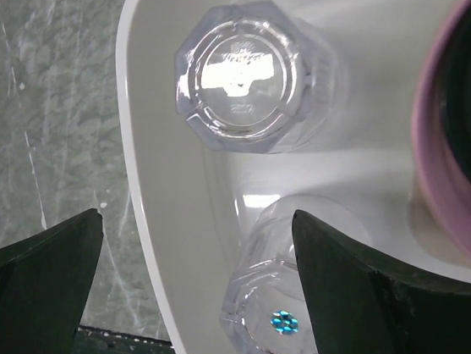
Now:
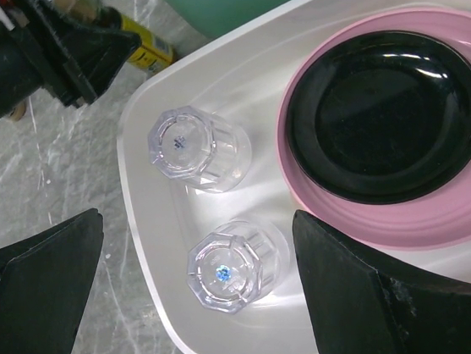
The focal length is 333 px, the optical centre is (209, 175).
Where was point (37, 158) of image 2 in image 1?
[4, 48]
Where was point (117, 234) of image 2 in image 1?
[117, 179]
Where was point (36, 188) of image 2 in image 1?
[6, 93]
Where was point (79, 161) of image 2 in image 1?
[64, 62]
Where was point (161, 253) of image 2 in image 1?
[178, 243]
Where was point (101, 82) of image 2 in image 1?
out of view
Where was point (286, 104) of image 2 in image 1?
[458, 18]
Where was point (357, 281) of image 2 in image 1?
on the gripper
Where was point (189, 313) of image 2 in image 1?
[213, 331]
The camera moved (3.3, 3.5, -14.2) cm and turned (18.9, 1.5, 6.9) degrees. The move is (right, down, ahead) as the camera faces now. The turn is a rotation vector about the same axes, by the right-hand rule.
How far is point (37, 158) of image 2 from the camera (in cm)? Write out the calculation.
Match in image 1: (4, 48)
Lens distortion: small
With the camera's turn undone = (4, 48) rotated by (-18.9, -1.5, -6.9) degrees = (-3, 187)
Shift in x = -3 - 37 = -40 px
Pixels from centre = -3 - 209 = -212 px
Depth = (focal length * move right - pixels from centre * move ahead) / shift = (333 * 3.3 - (-212) * (-14.2)) / (-40) = (1098.9 - 3010.4) / (-40) = -1911.5 / (-40) = 47.8 cm
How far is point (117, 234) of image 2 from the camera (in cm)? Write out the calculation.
Match in image 1: (117, 179)
Lens distortion: small
With the camera's turn undone = (117, 179) rotated by (-18.9, -1.5, -6.9) degrees = (109, 307)
Shift in y = 307 - 234 = 73 px
Pixels from centre = 307 - 175 = 132 px
Depth = (focal length * move down - pixels from centre * move ahead) / shift = (333 * 3.5 - 132 * (-14.2)) / 73 = (1165.5 - (-1874.4)) / 73 = 3039.9 / 73 = 41.6 cm
